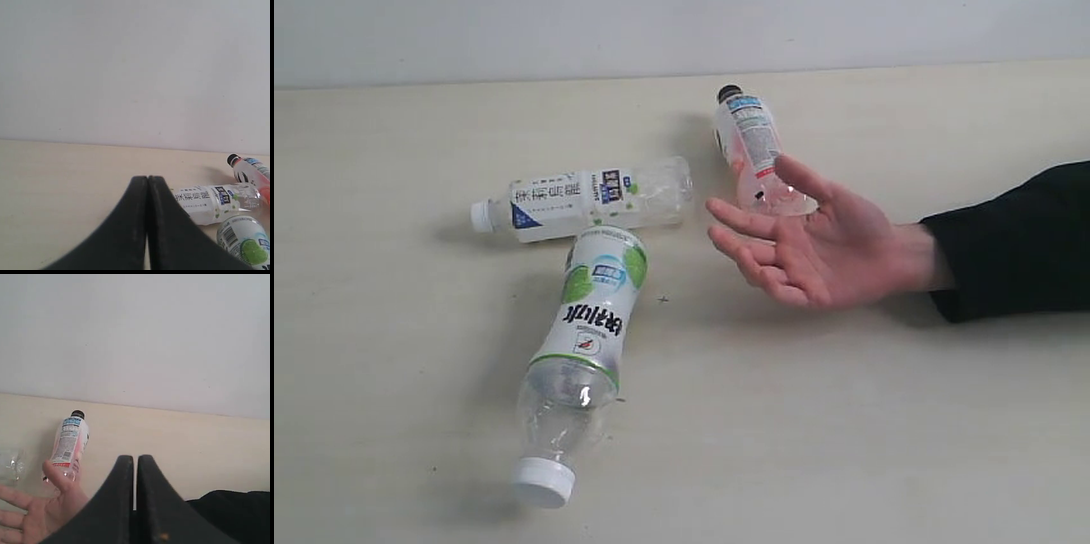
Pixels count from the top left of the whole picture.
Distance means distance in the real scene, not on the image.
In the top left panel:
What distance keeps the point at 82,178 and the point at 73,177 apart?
0.70 inches

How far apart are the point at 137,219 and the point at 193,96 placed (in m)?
0.64

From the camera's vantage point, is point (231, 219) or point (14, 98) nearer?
point (231, 219)

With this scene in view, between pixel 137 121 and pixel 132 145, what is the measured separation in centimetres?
7.0

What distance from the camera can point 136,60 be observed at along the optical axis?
0.62 m

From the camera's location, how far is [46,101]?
0.64 metres

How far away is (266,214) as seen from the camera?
539 mm

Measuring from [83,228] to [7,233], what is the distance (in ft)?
0.35

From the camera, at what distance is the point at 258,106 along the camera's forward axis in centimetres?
74.1

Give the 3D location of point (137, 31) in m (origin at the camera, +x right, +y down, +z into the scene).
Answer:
(0.006, -0.226, 0.595)

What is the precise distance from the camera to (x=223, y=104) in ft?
2.36

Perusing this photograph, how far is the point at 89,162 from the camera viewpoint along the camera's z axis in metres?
0.62

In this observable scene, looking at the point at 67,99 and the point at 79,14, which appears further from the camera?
the point at 67,99

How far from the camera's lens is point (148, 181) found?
4.36 inches

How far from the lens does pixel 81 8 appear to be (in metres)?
0.56

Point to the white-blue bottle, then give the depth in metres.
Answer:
[216, 202], 0.455 metres

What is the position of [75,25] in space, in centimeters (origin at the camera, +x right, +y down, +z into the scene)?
(-12.3, -22.7, 57.0)

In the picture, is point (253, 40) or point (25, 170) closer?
point (25, 170)
